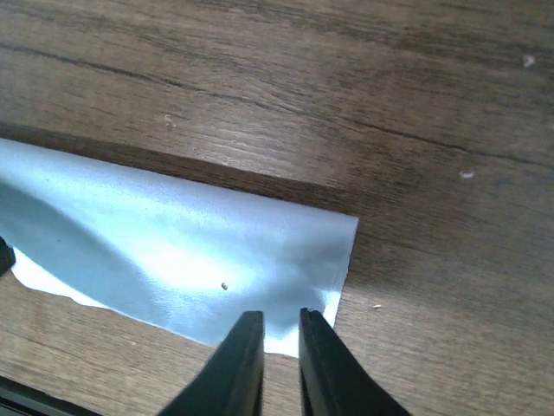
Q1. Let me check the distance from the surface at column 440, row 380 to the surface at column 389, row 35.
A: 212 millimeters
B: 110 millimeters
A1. B

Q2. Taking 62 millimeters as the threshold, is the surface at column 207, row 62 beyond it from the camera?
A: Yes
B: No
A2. A

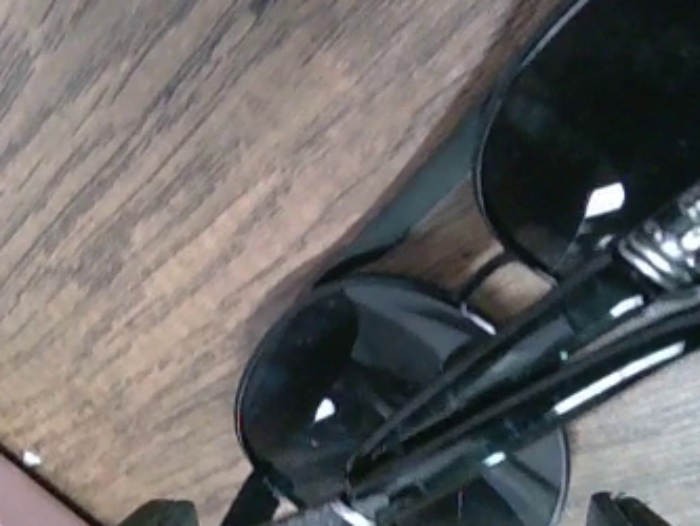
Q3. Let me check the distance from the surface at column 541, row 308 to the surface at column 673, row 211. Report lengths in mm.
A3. 19 millimeters.

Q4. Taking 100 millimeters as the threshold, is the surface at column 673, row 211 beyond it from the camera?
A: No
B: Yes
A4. A

